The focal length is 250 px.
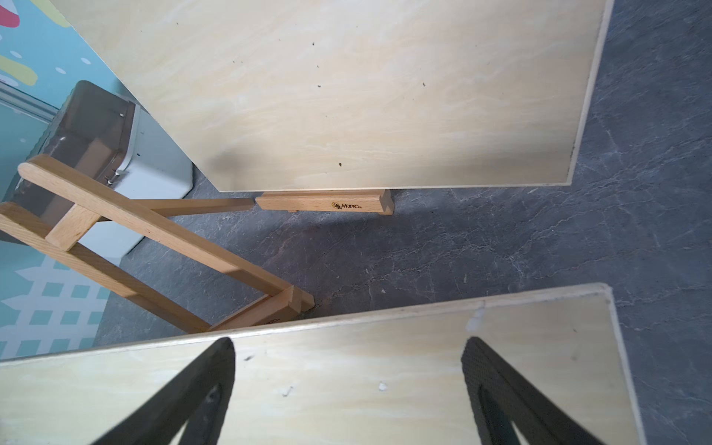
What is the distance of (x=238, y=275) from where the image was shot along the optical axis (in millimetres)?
282

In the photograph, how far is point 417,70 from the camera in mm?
173

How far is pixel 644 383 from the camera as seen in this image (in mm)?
175

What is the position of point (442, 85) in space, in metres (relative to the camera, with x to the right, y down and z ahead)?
(0.064, -0.085, 0.173)

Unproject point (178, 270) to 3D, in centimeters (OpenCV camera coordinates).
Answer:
(-37.2, 11.0, 54.0)

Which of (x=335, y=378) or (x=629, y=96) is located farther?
(x=629, y=96)

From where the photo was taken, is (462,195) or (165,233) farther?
(462,195)

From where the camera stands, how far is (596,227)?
21.6 cm

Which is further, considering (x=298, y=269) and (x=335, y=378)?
(x=298, y=269)

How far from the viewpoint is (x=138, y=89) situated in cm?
31.6

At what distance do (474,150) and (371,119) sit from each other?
0.087 meters

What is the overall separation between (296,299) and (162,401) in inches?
9.11

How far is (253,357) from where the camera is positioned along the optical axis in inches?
7.48

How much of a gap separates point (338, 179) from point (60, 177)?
0.768 ft

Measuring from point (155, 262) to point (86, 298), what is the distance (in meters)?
0.251

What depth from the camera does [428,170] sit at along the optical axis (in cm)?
22.8

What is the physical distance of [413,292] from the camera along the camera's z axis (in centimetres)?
27.6
